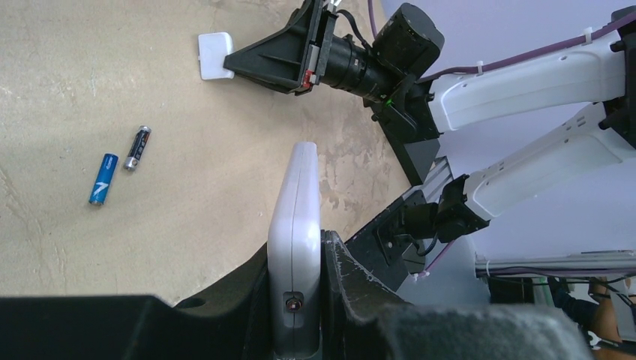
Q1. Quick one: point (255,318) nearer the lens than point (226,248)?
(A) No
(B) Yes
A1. (B) Yes

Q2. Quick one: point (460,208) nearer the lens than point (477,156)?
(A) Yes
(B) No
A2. (A) Yes

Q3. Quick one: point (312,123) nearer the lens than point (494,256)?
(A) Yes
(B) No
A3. (A) Yes

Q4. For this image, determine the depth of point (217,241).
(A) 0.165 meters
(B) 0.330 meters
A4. (B) 0.330 meters

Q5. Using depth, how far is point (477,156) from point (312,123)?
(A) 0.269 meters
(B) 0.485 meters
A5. (B) 0.485 meters

